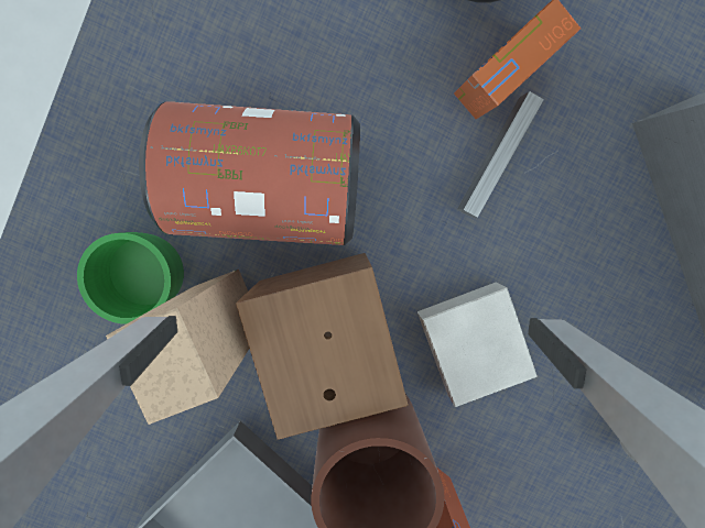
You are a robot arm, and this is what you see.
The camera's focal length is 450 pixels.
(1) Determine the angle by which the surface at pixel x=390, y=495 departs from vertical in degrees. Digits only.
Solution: 1
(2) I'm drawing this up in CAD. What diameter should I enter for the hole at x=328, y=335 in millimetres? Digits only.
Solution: 4
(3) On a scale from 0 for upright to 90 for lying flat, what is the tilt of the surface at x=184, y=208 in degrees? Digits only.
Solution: 56
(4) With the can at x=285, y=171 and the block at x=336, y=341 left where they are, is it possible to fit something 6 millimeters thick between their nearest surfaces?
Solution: Yes
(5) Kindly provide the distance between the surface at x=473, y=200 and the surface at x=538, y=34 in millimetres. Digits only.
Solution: 98
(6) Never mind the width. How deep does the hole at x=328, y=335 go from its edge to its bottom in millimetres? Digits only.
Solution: 4
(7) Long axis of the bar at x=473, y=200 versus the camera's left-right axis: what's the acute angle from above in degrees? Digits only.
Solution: 62
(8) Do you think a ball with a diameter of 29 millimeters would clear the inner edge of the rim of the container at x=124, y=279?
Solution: Yes
